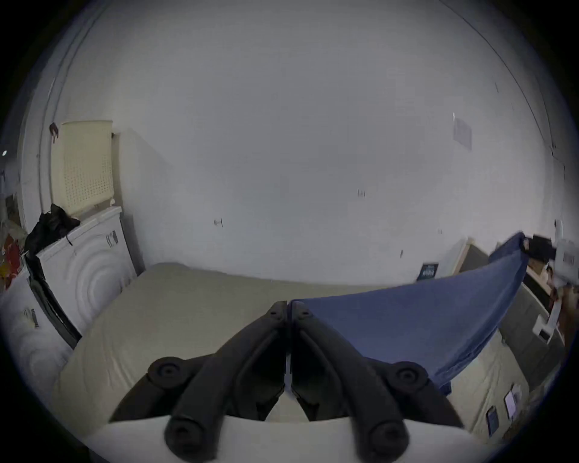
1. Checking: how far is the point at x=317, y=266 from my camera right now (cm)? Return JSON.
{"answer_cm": 84.7}
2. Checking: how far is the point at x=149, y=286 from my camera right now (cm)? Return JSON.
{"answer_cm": 61.0}
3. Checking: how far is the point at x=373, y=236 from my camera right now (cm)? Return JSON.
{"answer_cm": 78.9}
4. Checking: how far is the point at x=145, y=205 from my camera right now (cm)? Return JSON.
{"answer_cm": 73.0}
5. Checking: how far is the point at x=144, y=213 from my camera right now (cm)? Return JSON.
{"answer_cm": 74.7}
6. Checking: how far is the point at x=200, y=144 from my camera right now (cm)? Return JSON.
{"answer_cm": 62.8}
